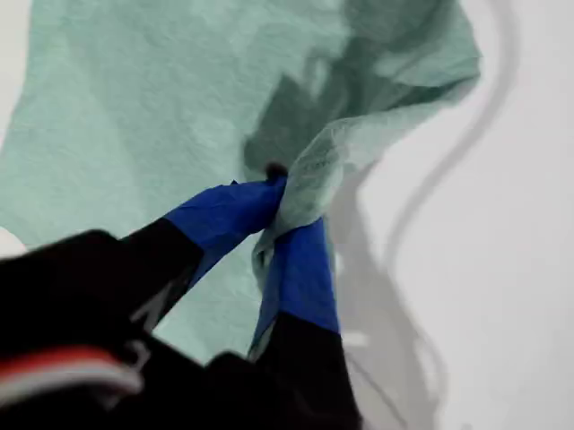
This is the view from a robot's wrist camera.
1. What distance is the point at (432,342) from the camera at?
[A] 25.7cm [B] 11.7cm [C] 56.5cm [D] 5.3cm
[A]
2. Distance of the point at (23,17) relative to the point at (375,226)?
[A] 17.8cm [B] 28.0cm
[B]
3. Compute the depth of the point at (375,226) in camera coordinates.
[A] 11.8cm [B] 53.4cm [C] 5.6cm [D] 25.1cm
[D]
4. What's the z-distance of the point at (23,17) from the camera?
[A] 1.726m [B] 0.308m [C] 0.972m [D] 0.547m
[B]
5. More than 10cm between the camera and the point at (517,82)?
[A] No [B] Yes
[B]
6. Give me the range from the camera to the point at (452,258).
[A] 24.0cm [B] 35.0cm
[A]
